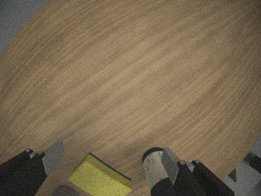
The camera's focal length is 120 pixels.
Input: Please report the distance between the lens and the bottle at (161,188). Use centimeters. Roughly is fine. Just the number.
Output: 11
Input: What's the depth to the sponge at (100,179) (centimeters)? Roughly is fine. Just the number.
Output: 16
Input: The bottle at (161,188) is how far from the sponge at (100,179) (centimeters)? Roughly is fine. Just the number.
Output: 11
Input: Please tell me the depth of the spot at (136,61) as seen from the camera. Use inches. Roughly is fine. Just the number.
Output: 7
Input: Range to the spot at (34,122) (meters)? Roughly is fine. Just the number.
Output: 0.18
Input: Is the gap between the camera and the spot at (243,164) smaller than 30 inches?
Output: No
